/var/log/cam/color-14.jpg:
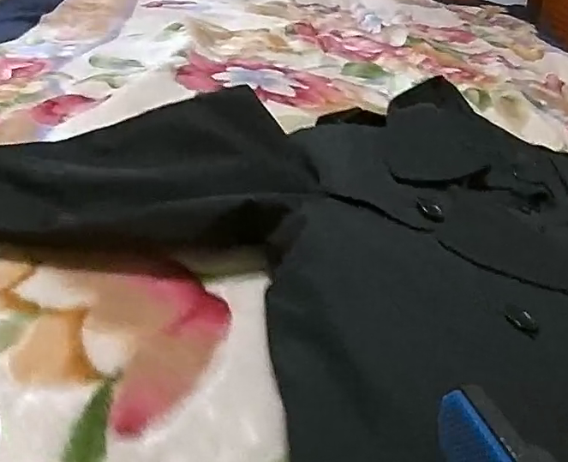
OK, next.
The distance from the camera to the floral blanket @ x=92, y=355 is 21.4 cm.
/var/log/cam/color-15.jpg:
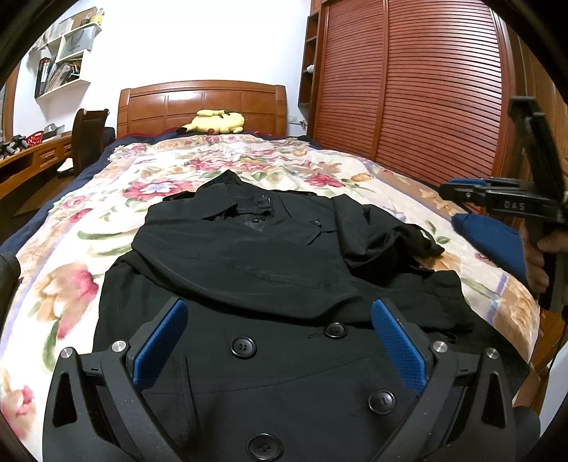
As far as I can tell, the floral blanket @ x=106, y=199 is 40.9 cm from the camera.
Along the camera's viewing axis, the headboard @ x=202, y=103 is 125.3 cm out.
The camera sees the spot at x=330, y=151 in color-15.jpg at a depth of 92.4 cm.
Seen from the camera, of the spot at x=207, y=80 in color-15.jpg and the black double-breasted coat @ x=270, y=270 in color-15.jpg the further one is the spot at x=207, y=80 in color-15.jpg.
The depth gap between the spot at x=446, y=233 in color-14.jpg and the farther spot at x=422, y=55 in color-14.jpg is 45.4 cm.
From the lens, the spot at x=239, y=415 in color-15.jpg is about 11.5 cm away.
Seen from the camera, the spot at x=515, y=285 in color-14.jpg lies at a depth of 29.6 cm.
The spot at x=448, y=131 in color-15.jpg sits 57.0 cm from the camera.
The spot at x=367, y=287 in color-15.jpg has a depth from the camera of 22.7 cm.
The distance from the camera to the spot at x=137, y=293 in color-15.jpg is 19.3 cm.
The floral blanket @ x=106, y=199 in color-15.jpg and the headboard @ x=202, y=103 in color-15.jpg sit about 120.2 cm from each other.
